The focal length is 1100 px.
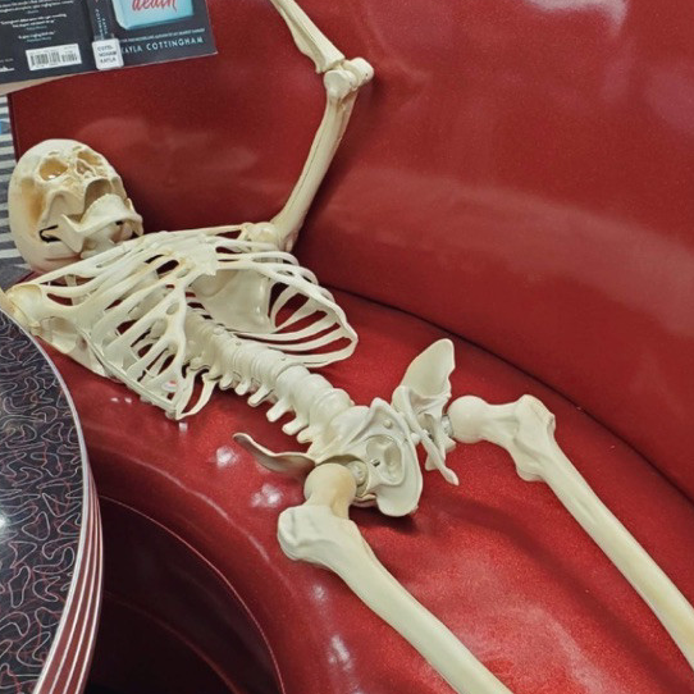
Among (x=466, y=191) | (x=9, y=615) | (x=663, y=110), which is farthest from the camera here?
(x=466, y=191)

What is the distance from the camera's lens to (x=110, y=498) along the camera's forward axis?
1.31m

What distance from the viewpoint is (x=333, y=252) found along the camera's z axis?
151cm

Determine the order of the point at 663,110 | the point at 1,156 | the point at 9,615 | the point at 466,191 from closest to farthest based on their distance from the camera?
1. the point at 9,615
2. the point at 663,110
3. the point at 466,191
4. the point at 1,156

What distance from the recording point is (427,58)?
4.41ft

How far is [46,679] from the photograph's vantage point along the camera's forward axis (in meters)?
0.78

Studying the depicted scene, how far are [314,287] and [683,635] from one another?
612mm

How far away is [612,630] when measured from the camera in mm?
999

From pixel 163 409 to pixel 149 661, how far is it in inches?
14.2

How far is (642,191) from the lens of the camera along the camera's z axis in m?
1.12

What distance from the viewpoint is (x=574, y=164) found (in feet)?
3.93

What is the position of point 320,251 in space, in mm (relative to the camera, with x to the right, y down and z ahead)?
(-35, -131, 1523)

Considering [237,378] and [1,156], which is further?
[1,156]

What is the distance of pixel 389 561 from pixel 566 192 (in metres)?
0.45

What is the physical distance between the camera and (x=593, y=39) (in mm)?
1174

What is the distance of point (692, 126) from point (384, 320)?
0.53m

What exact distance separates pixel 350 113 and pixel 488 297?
0.30 metres

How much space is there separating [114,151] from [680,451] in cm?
93

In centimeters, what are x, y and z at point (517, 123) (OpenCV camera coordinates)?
(20, -26, 126)

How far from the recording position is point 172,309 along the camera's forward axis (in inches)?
53.7

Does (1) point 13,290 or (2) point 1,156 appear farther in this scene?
(2) point 1,156

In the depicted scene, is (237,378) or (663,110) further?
(237,378)

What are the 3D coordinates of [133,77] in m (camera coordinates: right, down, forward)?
(-0.30, -0.38, 1.59)
